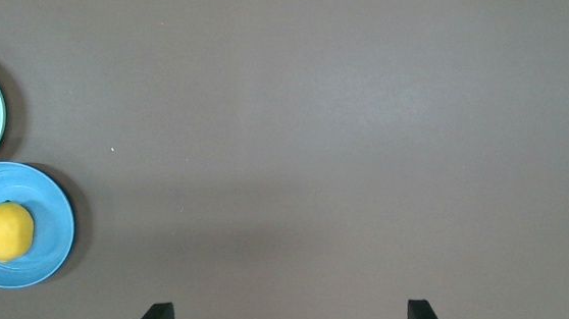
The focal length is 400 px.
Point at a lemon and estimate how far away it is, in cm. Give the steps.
Position in the image: (7, 231)
Edge pixels: (11, 202), (11, 259)
Apparent size = 259 − 202 = 57 px
Real size ≈ 8.5 cm
Distance from the camera = focal length × real size / apparent size = 400 × 8.5 / 57 = 59.6 cm
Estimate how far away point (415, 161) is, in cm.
63.2
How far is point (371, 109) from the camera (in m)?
0.62
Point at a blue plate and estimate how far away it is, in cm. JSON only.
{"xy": [48, 225], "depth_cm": 61.9}
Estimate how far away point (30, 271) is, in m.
0.62
